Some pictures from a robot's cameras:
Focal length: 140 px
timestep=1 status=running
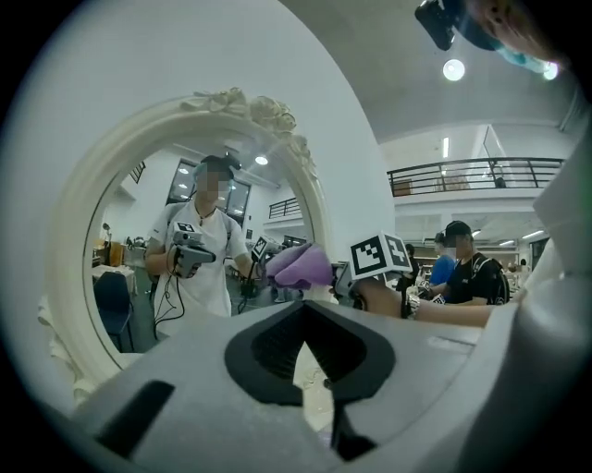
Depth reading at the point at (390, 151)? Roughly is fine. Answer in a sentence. The point at (390, 151) lies at roughly 3.57 meters from the camera.
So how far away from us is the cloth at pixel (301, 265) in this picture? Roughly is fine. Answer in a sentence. Looking through the camera, the cloth at pixel (301, 265) is about 0.29 meters away.
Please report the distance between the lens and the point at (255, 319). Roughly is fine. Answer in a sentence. In this image, the depth of the point at (255, 319) is roughly 0.08 meters.
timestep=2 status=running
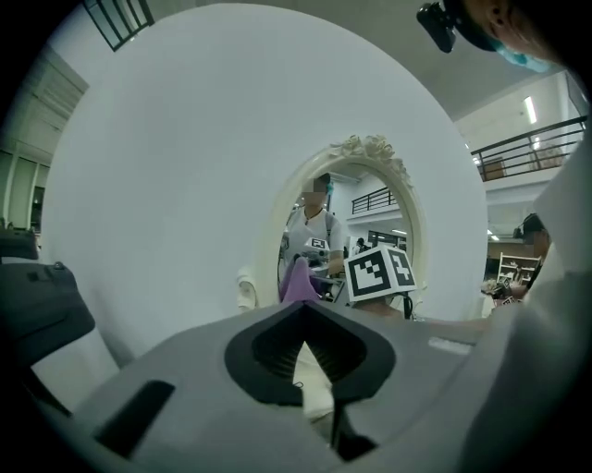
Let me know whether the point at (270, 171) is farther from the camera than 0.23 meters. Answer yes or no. yes
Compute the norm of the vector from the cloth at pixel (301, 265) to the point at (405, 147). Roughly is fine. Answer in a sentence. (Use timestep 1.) The actual distance between the cloth at pixel (301, 265) and the point at (405, 147) is close to 5.11 meters.
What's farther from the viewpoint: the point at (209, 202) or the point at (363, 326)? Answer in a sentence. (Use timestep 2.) Of the point at (209, 202) and the point at (363, 326), the more distant from the viewpoint is the point at (209, 202).
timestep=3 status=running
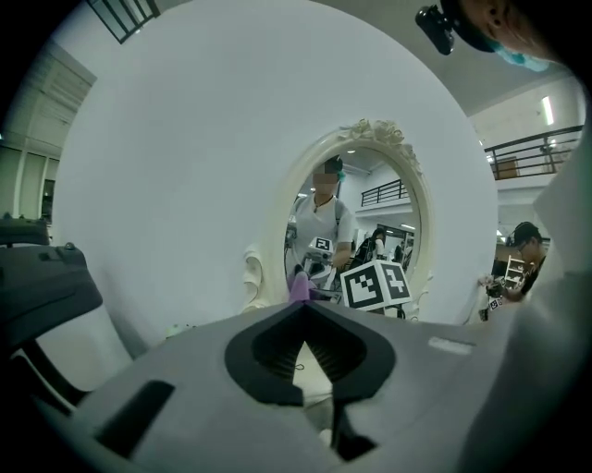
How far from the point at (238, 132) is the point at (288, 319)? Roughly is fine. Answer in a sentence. The distance from the point at (288, 319) to the point at (238, 132) is 0.38 meters.
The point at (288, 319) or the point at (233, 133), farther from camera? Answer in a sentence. Depth comparison of the point at (288, 319) and the point at (233, 133): the farther is the point at (233, 133).
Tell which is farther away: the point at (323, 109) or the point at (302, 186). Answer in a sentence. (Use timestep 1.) Checking the point at (323, 109) against the point at (302, 186), the farther from the camera turns out to be the point at (323, 109).
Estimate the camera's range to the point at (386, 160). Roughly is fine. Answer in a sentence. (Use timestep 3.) The distance between the camera and the point at (386, 160) comes out to 0.37 meters.
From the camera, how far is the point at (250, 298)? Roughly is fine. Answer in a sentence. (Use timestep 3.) The point at (250, 298) has a depth from the camera of 0.31 meters.
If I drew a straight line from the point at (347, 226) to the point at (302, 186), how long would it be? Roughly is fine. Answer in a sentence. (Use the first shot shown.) The 3D distance between the point at (347, 226) and the point at (302, 186) comes to 0.23 meters.
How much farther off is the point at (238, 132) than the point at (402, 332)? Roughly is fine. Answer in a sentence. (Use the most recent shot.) From the camera, the point at (238, 132) is more distant than the point at (402, 332) by 0.22 meters.
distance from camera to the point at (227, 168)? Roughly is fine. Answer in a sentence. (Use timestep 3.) Looking through the camera, the point at (227, 168) is about 0.28 meters away.
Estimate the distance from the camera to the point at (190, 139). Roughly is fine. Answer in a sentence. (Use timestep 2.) From the look of it, the point at (190, 139) is 0.26 meters from the camera.
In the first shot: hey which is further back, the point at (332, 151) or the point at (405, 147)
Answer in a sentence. Between the point at (332, 151) and the point at (405, 147), the greater distance from the camera belongs to the point at (405, 147).
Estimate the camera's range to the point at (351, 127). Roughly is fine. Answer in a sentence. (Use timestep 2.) From the look of it, the point at (351, 127) is 0.34 meters from the camera.
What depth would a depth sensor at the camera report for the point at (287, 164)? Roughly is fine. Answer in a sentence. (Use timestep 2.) The point at (287, 164) has a depth from the camera of 0.30 meters.
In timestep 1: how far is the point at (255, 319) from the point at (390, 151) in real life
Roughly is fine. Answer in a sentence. The 3D distance between the point at (390, 151) and the point at (255, 319) comes to 5.25 meters.
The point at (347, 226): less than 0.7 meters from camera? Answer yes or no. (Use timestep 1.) yes
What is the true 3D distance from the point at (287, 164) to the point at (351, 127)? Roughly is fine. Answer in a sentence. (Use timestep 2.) The vector from the point at (287, 164) to the point at (351, 127) has a length of 0.24 meters.
